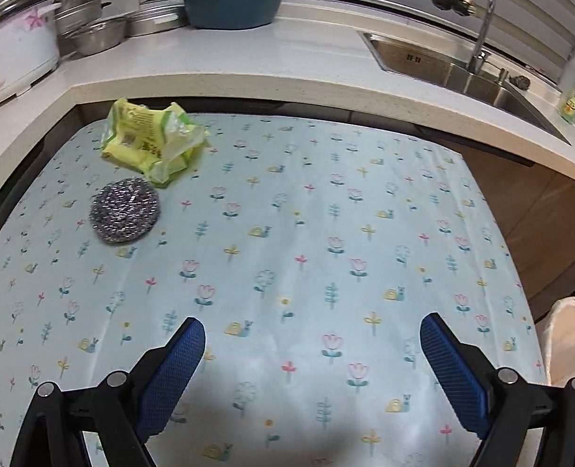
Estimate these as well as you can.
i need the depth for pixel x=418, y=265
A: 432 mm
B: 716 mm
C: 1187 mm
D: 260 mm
D
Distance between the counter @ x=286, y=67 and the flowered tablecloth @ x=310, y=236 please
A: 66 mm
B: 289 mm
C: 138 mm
B
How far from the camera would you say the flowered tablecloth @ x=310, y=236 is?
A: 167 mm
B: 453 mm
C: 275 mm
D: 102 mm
C
